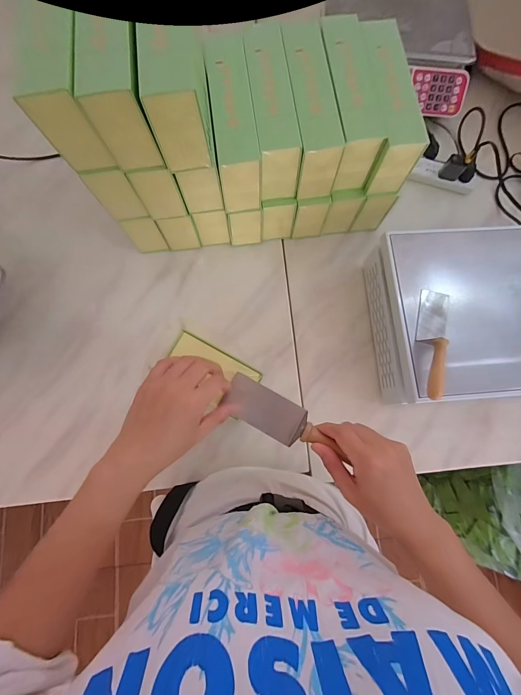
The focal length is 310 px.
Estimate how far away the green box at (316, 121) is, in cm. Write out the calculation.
Endpoints: (307, 22), (323, 197)
Physical size ≈ 31.5 cm
Size in the image = √((323 - 307)² + (197 - 22)²) = 176 px
Depth = focal length · physical size / size in the image = 310 · 31.5 / 176 = 55.5 cm
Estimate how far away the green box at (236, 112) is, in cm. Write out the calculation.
Endpoints: (223, 36), (245, 211)
Physical size ≈ 31.0 cm
Size in the image = √((245 - 223)² + (211 - 36)²) = 176 px
Depth = focal length · physical size / size in the image = 310 · 31.0 / 176 = 54.6 cm
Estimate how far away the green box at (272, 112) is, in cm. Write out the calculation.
Endpoints: (266, 23), (285, 199)
Physical size ≈ 31.7 cm
Size in the image = √((285 - 266)² + (199 - 23)²) = 177 px
Depth = focal length · physical size / size in the image = 310 · 31.7 / 177 = 55.5 cm
